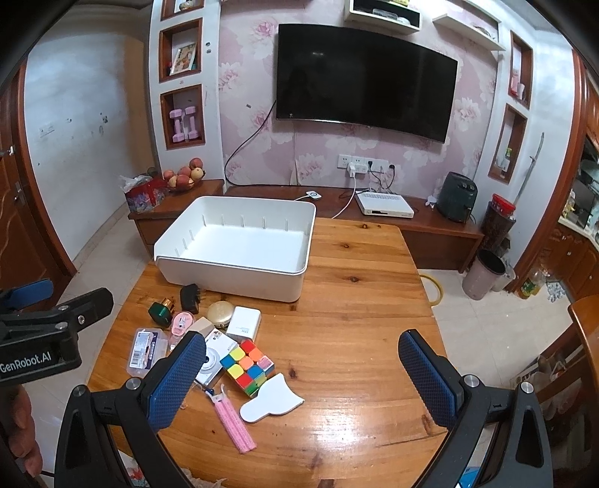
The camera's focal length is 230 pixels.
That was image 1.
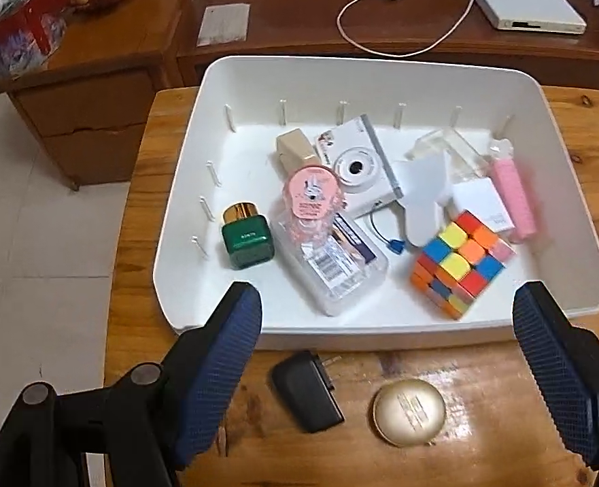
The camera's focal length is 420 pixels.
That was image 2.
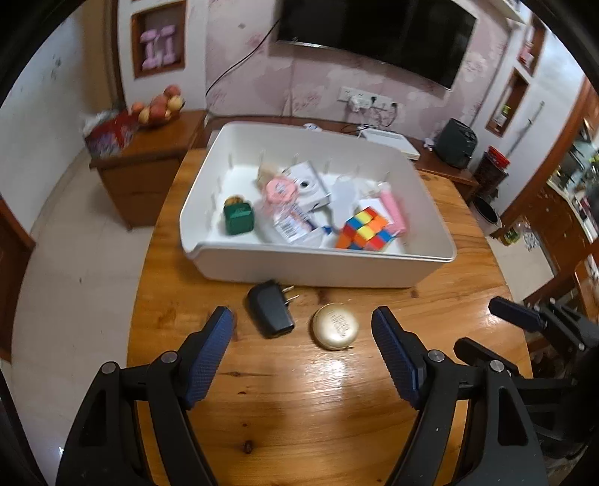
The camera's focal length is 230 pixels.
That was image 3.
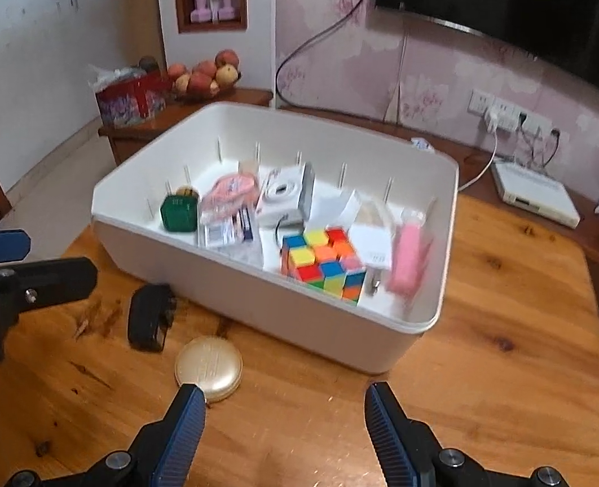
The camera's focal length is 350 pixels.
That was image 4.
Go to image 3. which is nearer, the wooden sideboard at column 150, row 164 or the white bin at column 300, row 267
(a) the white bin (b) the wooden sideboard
a
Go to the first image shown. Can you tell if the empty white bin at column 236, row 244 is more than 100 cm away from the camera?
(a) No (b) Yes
a
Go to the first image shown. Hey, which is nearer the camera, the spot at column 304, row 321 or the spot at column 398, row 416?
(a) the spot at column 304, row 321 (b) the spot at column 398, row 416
b
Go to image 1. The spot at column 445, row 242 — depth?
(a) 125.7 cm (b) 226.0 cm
a
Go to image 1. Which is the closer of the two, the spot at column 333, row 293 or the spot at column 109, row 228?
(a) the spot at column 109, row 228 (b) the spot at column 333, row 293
b
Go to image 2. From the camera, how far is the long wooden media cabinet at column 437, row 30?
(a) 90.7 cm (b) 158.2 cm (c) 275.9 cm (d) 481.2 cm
a
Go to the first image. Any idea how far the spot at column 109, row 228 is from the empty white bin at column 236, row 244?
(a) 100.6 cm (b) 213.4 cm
b
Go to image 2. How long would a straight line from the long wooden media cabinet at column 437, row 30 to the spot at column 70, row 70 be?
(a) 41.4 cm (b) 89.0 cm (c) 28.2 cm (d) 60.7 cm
b
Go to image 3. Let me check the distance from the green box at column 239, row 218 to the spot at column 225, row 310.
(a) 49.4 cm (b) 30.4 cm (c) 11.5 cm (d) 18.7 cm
d
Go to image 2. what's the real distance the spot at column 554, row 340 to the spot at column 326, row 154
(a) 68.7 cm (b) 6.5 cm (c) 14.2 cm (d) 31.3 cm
d
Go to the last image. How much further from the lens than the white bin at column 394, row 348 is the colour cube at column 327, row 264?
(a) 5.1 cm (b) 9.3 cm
a
